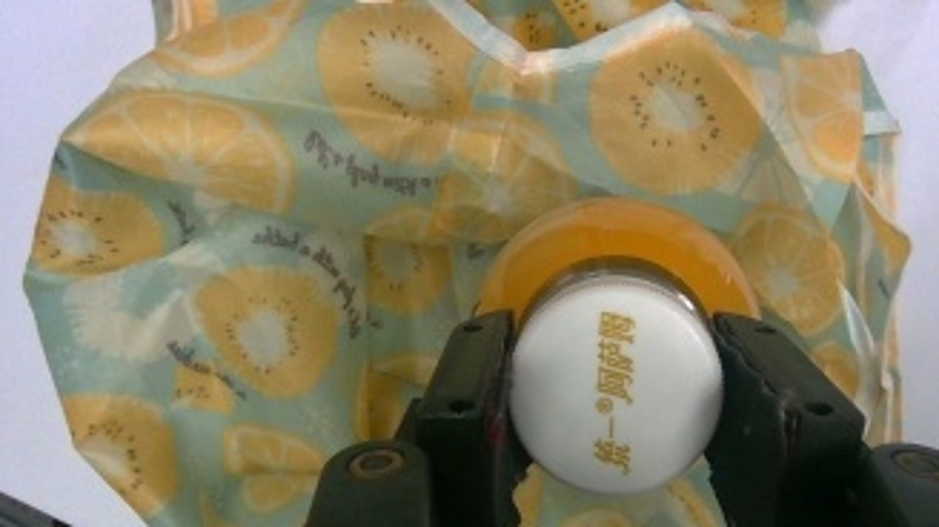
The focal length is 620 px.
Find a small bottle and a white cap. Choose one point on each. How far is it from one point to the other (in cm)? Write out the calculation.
Small bottle: pixel (611, 279), depth ≈ 9.1 cm
White cap: pixel (616, 393), depth ≈ 9.2 cm
Offset in the image plane ≈ 1.7 cm
Depth offset = 9.2 - 9.1 = 0.1 cm
Distance = √(offset in the image plane² + depth offset²) = √(1.7² + 0.1²) = 1.7 cm
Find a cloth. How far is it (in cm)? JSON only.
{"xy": [307, 164], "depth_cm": 17.6}
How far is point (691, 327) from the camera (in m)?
0.091
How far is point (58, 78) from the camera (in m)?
0.268
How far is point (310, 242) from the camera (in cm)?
19.9
